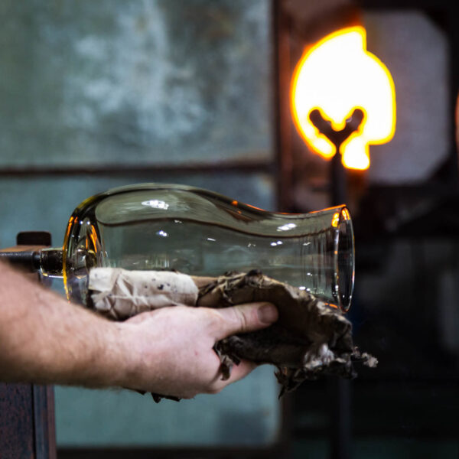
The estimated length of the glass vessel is 286 mm.
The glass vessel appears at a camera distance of 859 mm.
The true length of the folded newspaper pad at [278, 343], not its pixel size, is 279 mm.
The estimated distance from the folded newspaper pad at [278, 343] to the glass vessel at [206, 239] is 133 mm.
